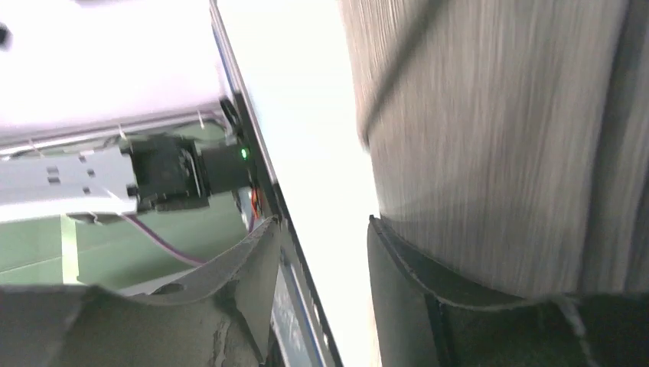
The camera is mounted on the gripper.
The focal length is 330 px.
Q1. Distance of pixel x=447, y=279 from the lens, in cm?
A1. 8 centimetres

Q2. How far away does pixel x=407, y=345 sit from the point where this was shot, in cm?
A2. 8 centimetres

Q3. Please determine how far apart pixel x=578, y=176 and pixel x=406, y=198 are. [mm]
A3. 65 millimetres

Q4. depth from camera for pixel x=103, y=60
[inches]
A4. 22 inches

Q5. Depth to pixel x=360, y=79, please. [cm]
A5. 14 centimetres

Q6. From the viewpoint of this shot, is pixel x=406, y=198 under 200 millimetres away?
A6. Yes

